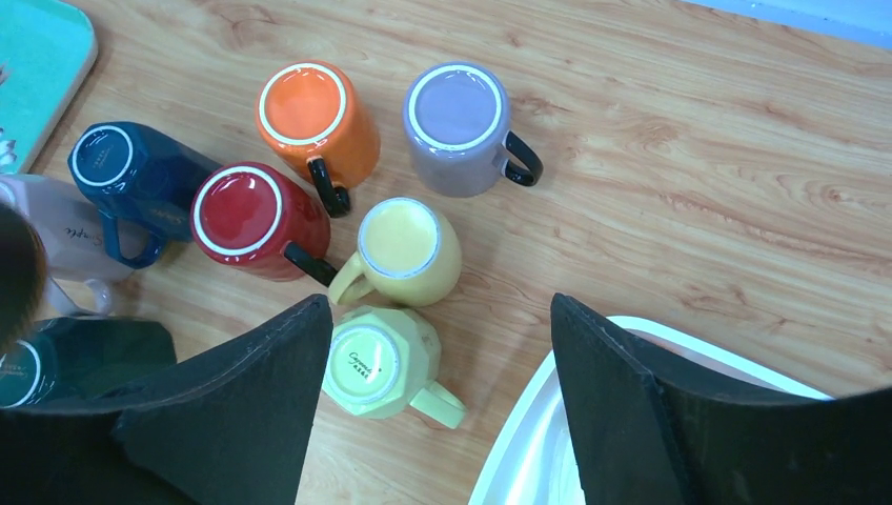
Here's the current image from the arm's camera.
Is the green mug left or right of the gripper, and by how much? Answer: 3.2 cm to the left
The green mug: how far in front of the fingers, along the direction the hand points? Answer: approximately 4.3 cm
